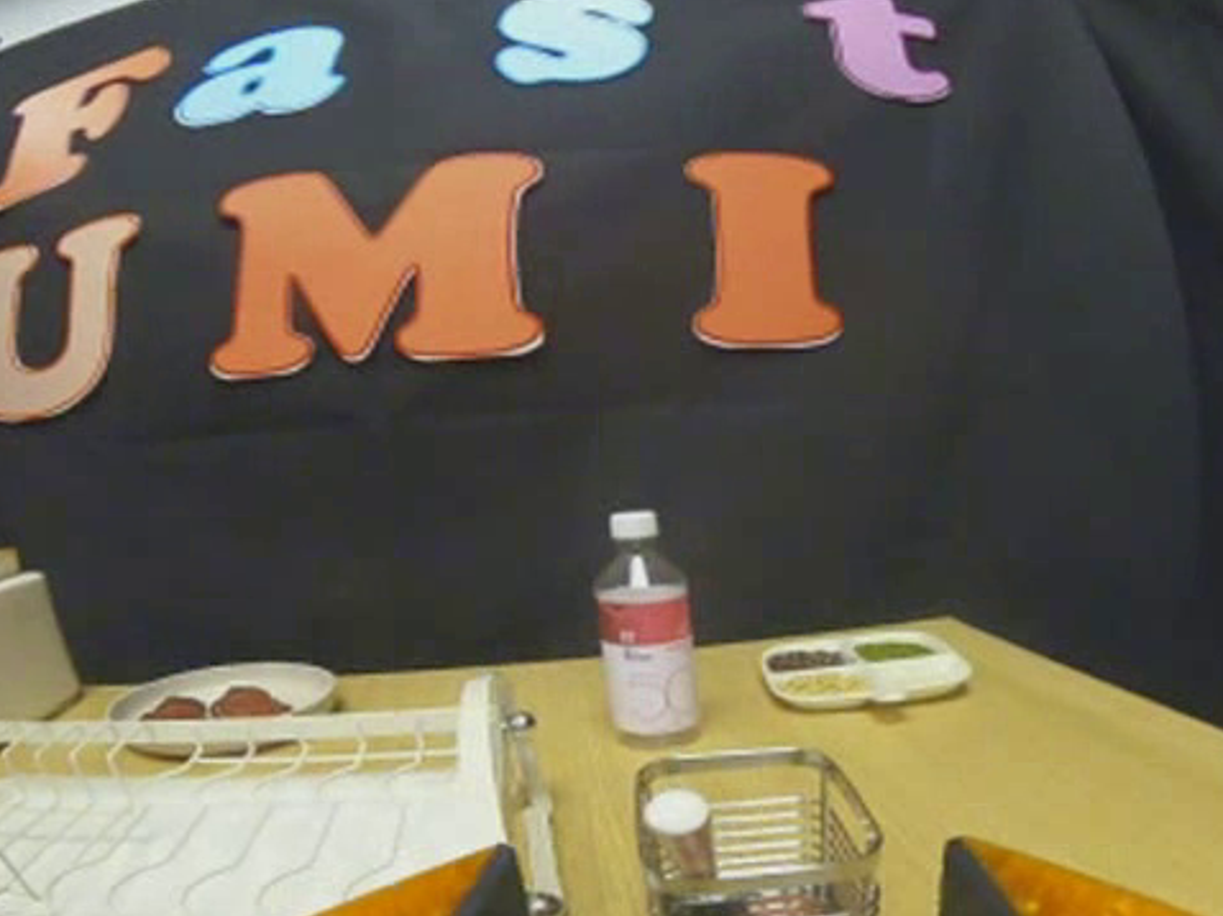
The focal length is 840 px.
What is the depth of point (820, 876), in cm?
24.9
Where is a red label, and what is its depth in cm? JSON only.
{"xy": [646, 628], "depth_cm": 52.8}
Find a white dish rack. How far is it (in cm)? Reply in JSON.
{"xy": [144, 845], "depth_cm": 36.8}
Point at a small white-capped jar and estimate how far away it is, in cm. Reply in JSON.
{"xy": [681, 832], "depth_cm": 23.5}
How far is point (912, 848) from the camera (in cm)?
37.8
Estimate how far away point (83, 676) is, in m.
0.749
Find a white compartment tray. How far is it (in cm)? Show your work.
Location: (866, 666)
Endpoints: (764, 678), (970, 663)
Span in the image = sqrt((970 - 764)^2 + (678 - 663)^2) = 207 px
Real span: about 16.7 cm
Depth = focal length * real span / span in the image = 840 * 16.7 / 207 = 67.8 cm
